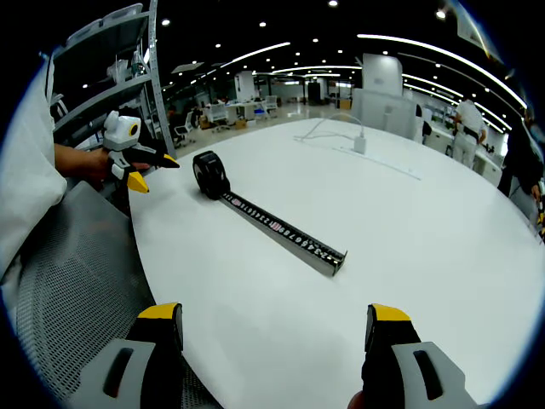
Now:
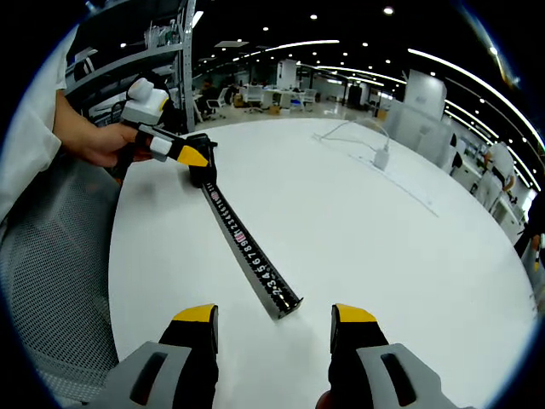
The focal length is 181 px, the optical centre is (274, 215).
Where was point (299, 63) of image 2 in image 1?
[254, 72]
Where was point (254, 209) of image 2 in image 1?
[275, 205]
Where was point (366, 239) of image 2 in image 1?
[370, 206]
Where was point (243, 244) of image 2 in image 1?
[282, 231]
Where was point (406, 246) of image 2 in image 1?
[402, 205]
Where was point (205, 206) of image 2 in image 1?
[231, 213]
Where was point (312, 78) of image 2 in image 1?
[270, 85]
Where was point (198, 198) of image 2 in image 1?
[220, 207]
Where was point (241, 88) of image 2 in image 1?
[204, 109]
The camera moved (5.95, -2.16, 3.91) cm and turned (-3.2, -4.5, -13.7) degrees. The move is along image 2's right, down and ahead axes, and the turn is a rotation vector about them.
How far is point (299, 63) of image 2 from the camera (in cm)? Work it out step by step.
In image 1: (254, 72)
Lens distortion: too large to triangulate
Estimated depth: about 403.4 cm
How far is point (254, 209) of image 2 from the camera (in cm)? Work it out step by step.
In image 1: (275, 205)
Lens distortion: small
Without the rotation = (275, 205) rotated by (3.2, 4.5, 13.7) degrees = (293, 197)
Shift in x = 293 - 254 = 39 px
Pixels from centre = 293 - 274 = 19 px
Depth = (focal length * move right - pixels from centre * move ahead) / shift = (181 * 5.95 - 19 * 3.91) / 39 = (1076.95 - 74.29) / 39 = 1002.66 / 39 = 25.7 cm
